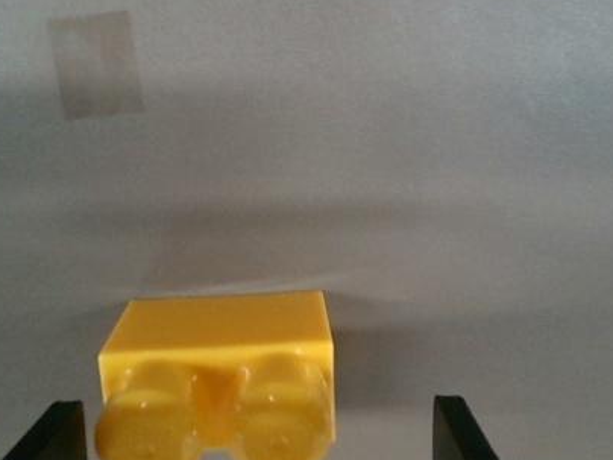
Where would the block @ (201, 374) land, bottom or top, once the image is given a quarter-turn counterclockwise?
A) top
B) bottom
B)
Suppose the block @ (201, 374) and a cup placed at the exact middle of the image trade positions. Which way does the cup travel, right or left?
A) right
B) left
B)
